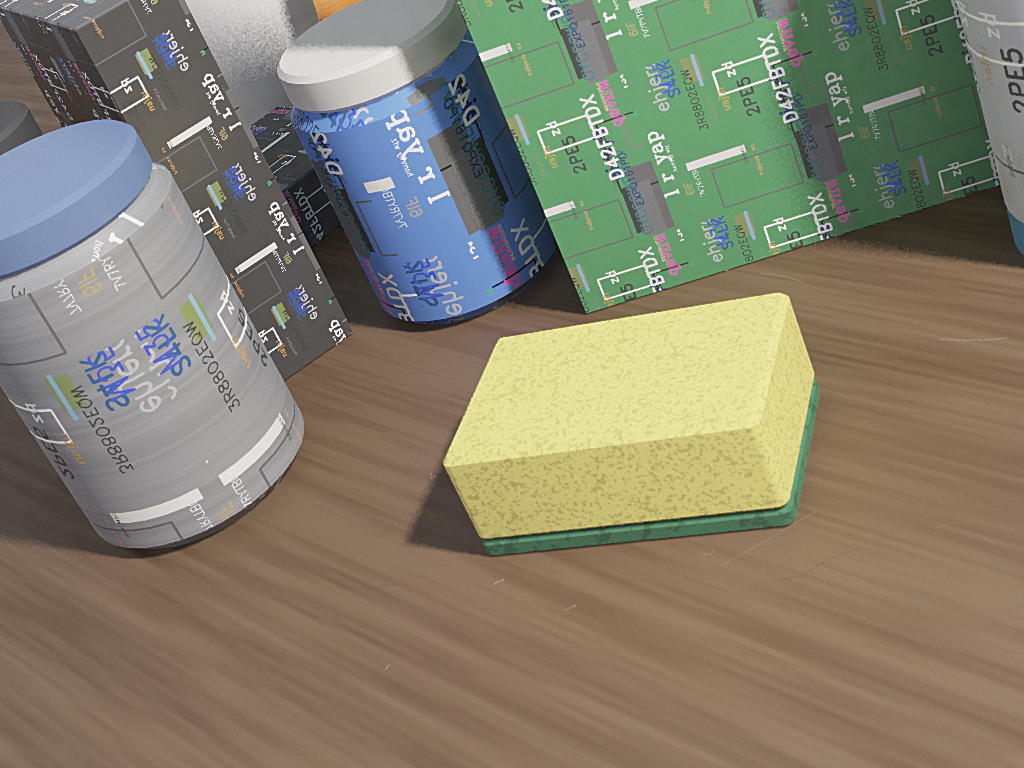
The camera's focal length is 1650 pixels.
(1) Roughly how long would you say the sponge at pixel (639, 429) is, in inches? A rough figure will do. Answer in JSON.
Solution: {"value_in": 4}
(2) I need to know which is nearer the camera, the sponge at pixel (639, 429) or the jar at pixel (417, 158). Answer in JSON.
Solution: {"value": "sponge"}
